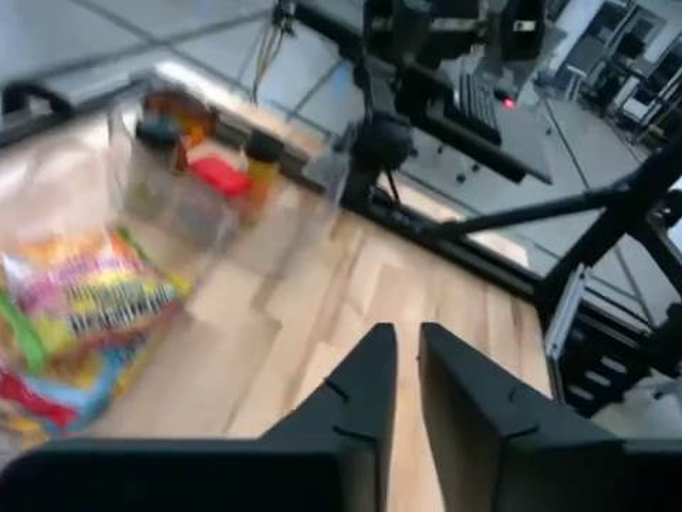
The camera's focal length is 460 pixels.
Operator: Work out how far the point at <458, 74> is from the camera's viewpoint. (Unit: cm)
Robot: 121.1 cm
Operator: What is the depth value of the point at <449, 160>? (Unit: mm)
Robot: 3506 mm
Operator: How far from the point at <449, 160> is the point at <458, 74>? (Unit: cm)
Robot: 236.9 cm
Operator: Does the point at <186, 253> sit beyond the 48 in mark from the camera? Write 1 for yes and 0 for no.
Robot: 0
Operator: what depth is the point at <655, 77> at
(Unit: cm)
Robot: 514.1 cm
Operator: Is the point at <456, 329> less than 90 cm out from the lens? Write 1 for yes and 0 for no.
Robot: 1
